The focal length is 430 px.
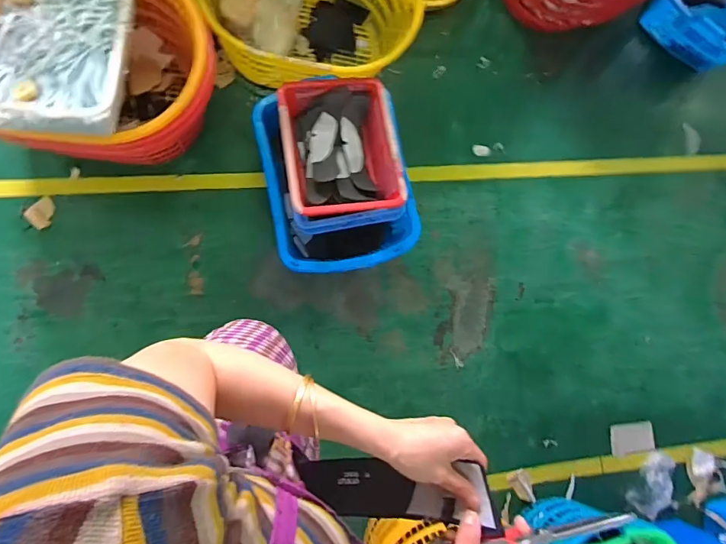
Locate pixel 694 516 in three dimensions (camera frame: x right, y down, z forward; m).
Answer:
(1.175, 0.872, 1.645)

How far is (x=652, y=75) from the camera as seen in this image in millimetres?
1627

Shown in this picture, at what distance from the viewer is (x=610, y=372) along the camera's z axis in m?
1.71

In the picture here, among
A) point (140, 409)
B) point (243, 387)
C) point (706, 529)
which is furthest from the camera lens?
point (706, 529)

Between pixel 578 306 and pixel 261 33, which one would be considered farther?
pixel 578 306

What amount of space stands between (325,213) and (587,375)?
123.5 centimetres

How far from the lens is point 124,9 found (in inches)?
35.66

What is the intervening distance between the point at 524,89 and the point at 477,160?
1.404ft

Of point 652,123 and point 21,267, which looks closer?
point 21,267

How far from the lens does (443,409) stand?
4.699 feet

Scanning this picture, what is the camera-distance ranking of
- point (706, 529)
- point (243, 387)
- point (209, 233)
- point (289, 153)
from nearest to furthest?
point (243, 387) < point (289, 153) < point (209, 233) < point (706, 529)

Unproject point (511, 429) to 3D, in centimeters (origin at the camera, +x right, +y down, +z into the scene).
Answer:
(49.9, 53.0, 151.2)

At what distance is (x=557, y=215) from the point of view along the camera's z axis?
5.343 ft

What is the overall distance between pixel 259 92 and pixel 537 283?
116.7cm

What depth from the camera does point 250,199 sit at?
1.34m

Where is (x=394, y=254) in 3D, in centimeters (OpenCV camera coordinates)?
(8.4, -4.9, 119.8)

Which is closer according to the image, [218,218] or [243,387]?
[243,387]

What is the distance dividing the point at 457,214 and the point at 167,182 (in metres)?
0.94

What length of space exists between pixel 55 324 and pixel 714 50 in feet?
7.72

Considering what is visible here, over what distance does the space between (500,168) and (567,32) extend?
1.987 ft

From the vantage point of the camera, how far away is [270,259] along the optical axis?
1369 millimetres

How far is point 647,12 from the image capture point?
65.01 inches

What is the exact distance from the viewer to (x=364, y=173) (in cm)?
121.4
